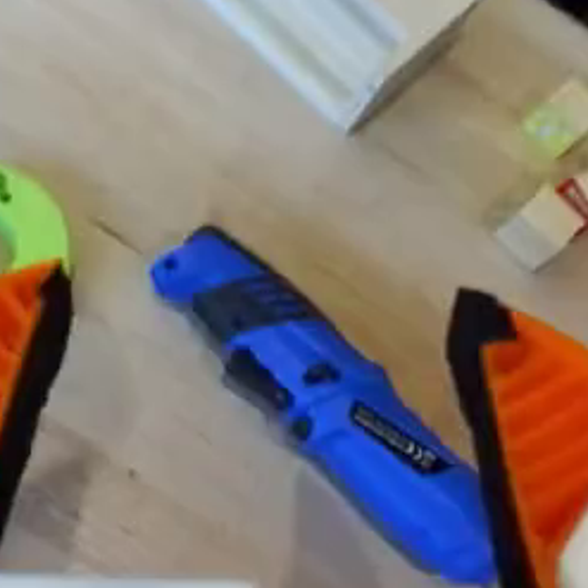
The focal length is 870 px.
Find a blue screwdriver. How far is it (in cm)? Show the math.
Location: (332, 434)
Opposite edges: (296, 451), (380, 366)
Apparent span = √((380 - 296)² + (451 - 366)²) = 120 px
True span ≈ 5.4 cm
Distance = focal length · true span / apparent span = 870 · 5.4 / 120 = 39.1 cm
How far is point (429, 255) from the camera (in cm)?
47.5
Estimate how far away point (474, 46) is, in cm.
54.7
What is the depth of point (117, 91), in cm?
46.1
